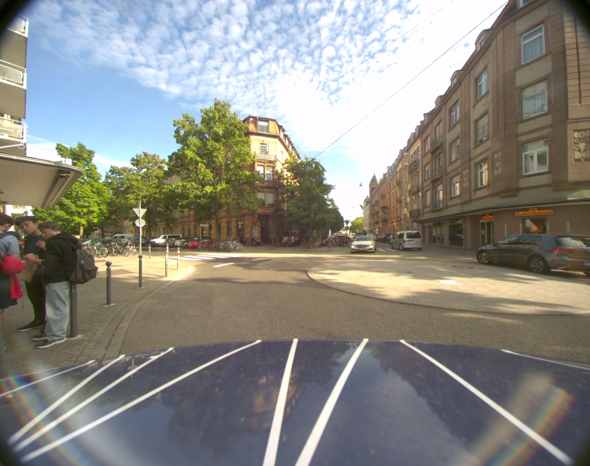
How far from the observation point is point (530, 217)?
12.8 metres

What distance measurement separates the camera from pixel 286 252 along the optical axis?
18.6 m

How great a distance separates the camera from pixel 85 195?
22890 millimetres

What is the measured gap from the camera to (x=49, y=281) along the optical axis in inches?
111

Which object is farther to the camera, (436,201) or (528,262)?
(436,201)

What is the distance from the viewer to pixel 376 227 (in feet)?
239

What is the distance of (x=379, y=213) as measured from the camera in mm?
66983

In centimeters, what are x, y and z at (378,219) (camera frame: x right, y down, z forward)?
(2750, -549, 6941)

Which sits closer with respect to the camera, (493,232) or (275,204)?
(493,232)

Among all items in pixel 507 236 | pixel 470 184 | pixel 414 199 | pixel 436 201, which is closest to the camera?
pixel 507 236

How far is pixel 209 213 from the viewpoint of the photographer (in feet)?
80.8

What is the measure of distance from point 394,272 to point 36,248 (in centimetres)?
891

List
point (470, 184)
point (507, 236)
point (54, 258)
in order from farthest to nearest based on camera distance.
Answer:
point (470, 184), point (507, 236), point (54, 258)

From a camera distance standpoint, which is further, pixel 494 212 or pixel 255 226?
pixel 255 226

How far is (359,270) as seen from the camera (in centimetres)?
851

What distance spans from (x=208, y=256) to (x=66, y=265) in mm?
14005

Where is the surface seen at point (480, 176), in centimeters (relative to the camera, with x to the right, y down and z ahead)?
(1504, -478, 1694)

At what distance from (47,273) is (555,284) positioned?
38.5 feet

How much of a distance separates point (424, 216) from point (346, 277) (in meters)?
26.7

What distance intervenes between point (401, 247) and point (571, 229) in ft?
31.0

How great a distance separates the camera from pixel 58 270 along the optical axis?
2869 millimetres

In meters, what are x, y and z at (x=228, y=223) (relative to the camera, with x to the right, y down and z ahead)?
(-10.63, -1.87, 32.43)

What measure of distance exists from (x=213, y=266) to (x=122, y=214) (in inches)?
1421
